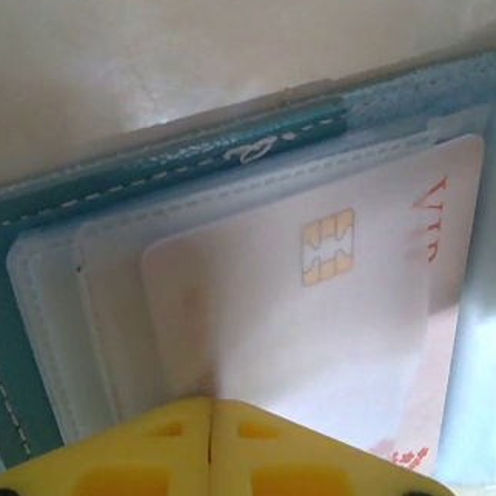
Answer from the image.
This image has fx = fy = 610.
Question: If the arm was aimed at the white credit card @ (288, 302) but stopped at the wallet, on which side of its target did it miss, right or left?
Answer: Left.

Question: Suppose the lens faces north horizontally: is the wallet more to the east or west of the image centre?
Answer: West.

